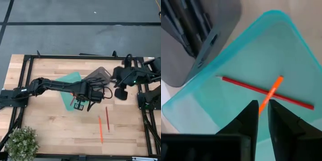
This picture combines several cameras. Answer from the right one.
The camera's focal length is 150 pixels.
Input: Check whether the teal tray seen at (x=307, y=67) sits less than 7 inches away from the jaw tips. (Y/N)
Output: Y
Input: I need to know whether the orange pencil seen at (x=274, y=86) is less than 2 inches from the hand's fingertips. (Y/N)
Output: N
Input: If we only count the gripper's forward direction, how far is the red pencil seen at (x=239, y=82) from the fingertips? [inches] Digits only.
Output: 5.8
